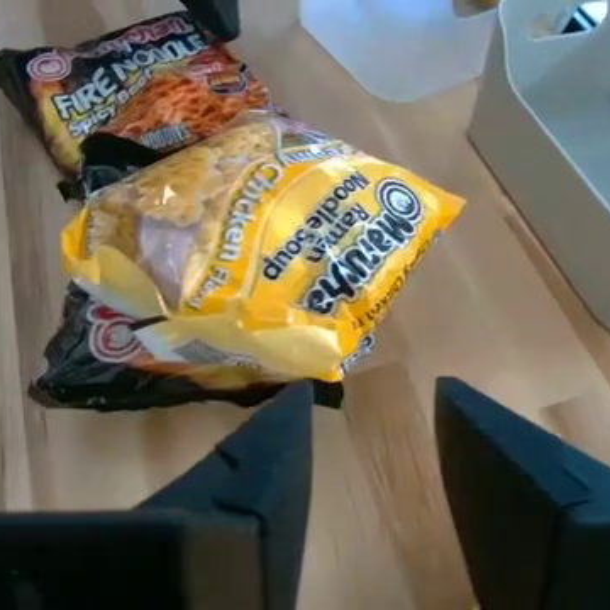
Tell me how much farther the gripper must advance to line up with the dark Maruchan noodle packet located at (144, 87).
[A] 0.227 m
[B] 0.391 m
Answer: [A]
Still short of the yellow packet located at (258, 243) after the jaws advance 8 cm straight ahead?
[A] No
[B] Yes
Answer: [B]
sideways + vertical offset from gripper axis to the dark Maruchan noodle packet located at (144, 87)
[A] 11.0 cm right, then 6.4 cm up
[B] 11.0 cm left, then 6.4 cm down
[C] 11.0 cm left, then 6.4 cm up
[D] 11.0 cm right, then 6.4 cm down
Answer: [C]
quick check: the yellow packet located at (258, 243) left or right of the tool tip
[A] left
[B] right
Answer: [A]
